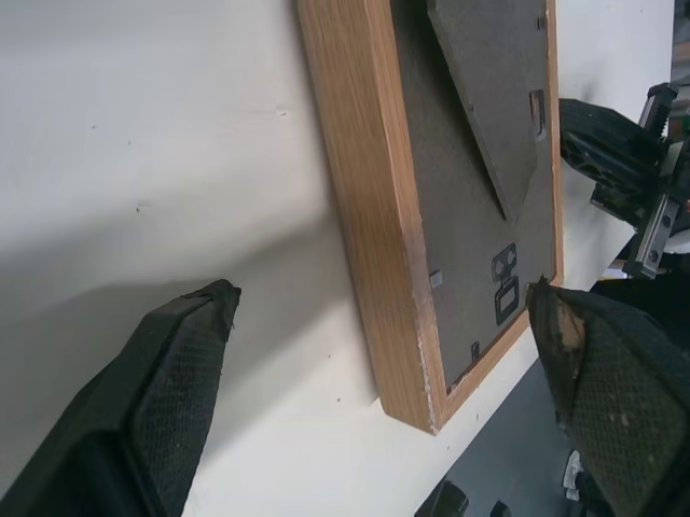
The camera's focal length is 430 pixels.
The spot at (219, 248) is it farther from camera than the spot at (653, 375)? yes
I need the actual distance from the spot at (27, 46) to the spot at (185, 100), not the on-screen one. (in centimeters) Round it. 3 cm
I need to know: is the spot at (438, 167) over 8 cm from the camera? yes
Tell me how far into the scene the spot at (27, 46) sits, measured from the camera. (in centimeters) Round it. 7 cm
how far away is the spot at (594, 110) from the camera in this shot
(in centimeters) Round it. 22 cm
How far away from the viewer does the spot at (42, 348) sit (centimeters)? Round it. 8 cm
